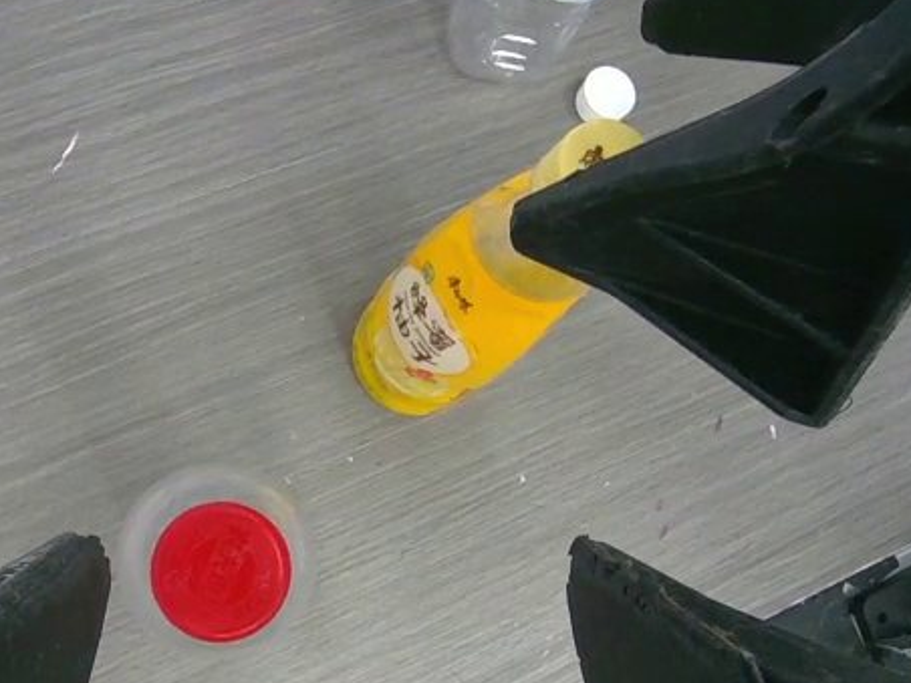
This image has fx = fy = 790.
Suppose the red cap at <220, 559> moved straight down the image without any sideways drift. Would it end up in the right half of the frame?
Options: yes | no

no

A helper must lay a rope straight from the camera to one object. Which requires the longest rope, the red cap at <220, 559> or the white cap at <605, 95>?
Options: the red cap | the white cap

the white cap

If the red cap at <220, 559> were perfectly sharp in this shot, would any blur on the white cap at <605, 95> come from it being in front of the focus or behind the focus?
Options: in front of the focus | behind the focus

behind the focus

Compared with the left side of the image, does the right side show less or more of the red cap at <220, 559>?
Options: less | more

less

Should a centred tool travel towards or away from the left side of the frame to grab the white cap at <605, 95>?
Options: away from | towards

away from

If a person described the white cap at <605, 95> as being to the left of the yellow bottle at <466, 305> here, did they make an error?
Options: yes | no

yes

